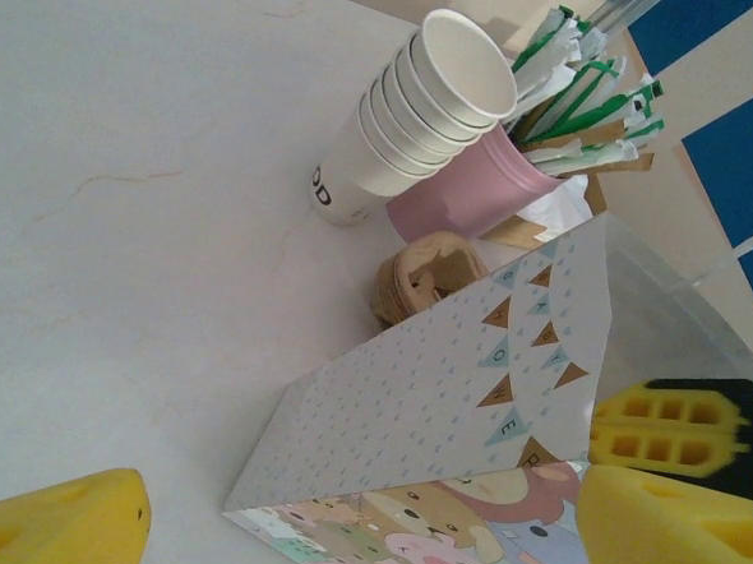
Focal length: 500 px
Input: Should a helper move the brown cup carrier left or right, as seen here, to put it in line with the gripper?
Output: Left.
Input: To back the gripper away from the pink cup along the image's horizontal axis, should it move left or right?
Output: Left.
